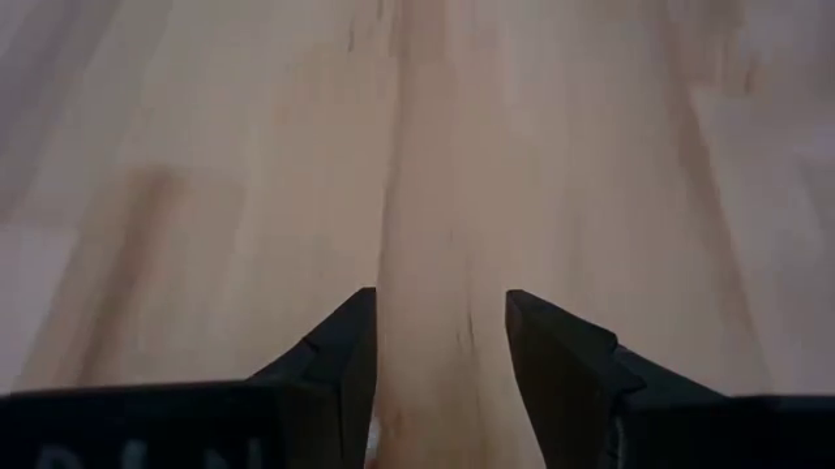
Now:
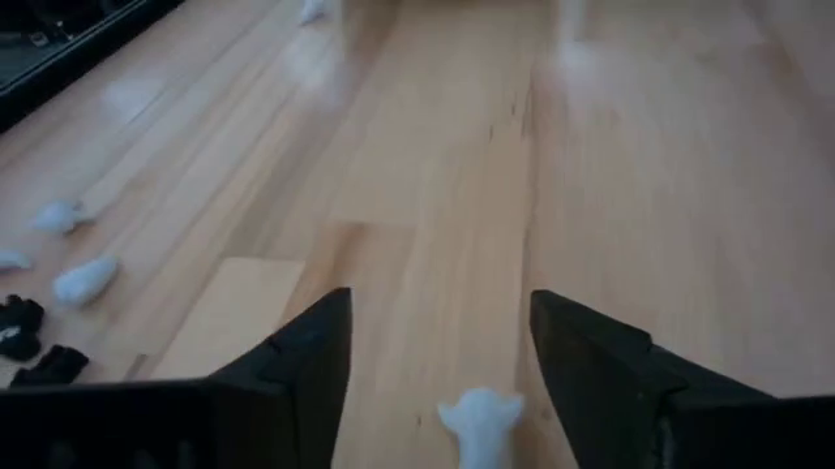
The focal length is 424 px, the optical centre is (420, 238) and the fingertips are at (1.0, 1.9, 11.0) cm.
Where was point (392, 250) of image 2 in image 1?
[213, 213]
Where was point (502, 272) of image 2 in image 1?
[357, 245]
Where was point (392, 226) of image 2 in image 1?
[211, 174]
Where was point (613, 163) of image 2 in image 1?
[487, 102]
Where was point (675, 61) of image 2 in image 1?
out of view
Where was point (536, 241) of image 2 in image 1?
[397, 203]
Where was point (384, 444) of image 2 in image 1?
out of view
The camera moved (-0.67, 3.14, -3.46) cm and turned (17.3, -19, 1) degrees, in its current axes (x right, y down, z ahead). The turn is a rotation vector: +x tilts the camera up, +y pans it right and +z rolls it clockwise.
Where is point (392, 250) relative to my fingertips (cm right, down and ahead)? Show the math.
In image 1: (213, 213)
Lens distortion: small
Corrected for the turn = (213, 213) rotated by (-17.3, 19, -1) degrees = (366, 343)
Parallax in y = 343 − 250 = 93 px
Pixels from centre = 343 − 238 = 105 px
Depth = (focal length × move down − pixels from centre × move ahead) / parallax = (424 × 3.14 − 105 × (-3.46)) / 93 = (1331.36 − (-363.3)) / 93 = 1694.66 / 93 = 18.2 cm
Right of the camera = (x − centre x) × depth / focal length = (392 − 420) × 18.2 / 424 = -1.2 cm
Down from the camera = (y − centre y) × depth / focal length = (250 − 238) × 18.2 / 424 = 0.5 cm
From the fingertips = (right, down, depth) − fingertips = (-1.2, 0.5, 18.2) − (1.0, 1.9, 11.0) = (-2.2, -1.4, 7.2) cm
Between the fingers? no
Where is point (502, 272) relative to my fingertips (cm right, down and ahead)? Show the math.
In image 1: (357, 245)
Lens distortion: small
Corrected for the turn = (357, 245) rotated by (-17.3, 19, -1) degrees = (502, 379)
Parallax in y = 379 − 272 = 107 px
Pixels from centre = 379 − 238 = 141 px
Depth = (focal length × move down − pixels from centre × move ahead) / parallax = (424 × 3.14 − 141 × (-3.46)) / 107 = (1331.36 − (-487.86)) / 107 = 1819.22 / 107 = 17.0 cm
Right of the camera = (x − centre x) × depth / focal length = (502 − 420) × 17.0 / 424 = 3.3 cm
Down from the camera = (y − centre y) × depth / focal length = (272 − 238) × 17.0 / 424 = 1.4 cm
From the fingertips = (right, down, depth) − fingertips = (3.3, 1.4, 17.0) − (1.0, 1.9, 11.0) = (2.3, -0.5, 6.0) cm
Between the fingers? no
